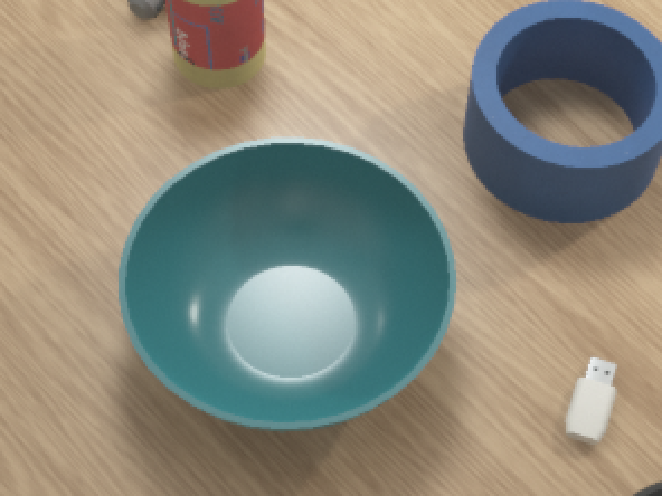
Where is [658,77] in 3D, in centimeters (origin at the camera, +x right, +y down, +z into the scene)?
(15.4, -8.1, 65.3)

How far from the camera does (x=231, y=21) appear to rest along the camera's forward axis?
66.5 cm

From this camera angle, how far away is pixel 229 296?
2.106 feet

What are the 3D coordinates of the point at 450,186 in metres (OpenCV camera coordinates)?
(0.058, -0.030, 0.678)

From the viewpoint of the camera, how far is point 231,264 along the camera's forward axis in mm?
648

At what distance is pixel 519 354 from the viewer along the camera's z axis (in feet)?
2.073

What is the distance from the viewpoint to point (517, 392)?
0.622 metres

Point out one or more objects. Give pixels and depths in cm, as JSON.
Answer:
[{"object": "plug", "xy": [591, 403], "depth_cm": 61.1}]

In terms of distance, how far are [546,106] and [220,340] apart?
0.680ft

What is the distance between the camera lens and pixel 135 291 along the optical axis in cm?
60.6

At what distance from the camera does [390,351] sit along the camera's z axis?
61.8 cm

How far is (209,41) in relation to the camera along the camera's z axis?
0.675 metres

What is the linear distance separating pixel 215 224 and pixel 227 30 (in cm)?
9.5
